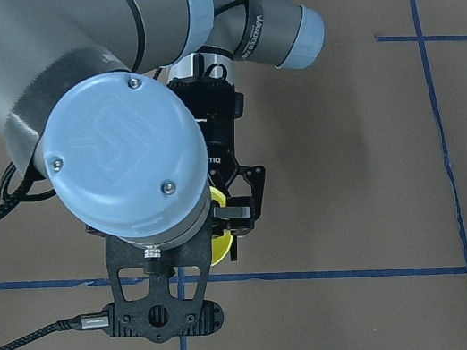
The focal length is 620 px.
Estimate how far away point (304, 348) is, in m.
0.807
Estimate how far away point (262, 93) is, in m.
0.965
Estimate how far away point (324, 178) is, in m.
0.911
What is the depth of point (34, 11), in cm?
32.9
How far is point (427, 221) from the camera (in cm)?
88.9
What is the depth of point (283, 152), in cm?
92.1
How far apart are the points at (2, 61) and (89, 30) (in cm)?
6.4
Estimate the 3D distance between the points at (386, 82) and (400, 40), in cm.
9.2
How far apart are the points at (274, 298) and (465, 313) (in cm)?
26.1
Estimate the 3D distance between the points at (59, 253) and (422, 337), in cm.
50.0
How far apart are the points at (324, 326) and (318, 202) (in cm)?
18.0
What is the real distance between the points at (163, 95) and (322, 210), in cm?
62.0
